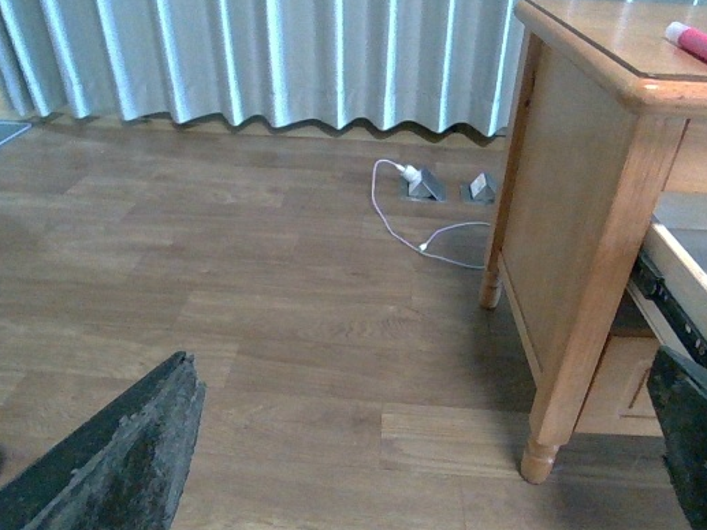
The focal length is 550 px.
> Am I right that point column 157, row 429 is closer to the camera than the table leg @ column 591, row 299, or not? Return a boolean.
true
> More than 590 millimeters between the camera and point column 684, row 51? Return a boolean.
false
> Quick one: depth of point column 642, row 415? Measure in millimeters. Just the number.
596
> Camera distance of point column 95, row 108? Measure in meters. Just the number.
1.728
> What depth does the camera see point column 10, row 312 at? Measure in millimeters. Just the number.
971
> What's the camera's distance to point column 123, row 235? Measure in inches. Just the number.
46.6
